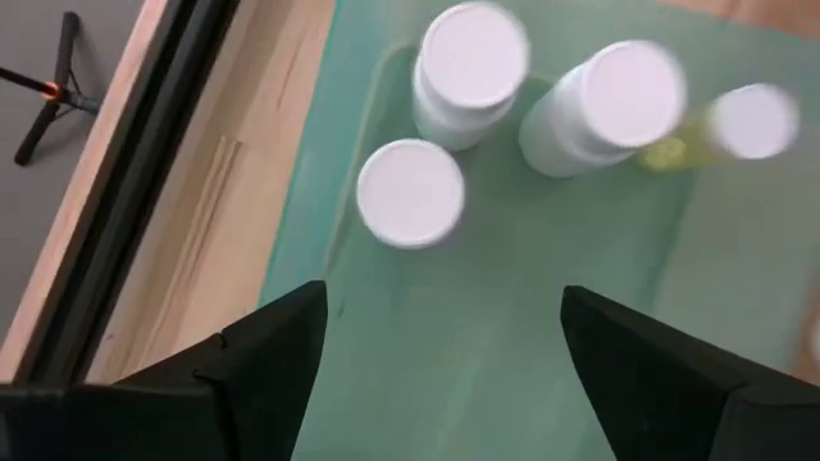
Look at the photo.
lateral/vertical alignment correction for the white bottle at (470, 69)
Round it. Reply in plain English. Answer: 0.01 m right and 0.06 m up to line up with the white bottle at (470, 69).
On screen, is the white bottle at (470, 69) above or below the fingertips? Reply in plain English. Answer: The white bottle at (470, 69) appears above the fingertips in the camera image.
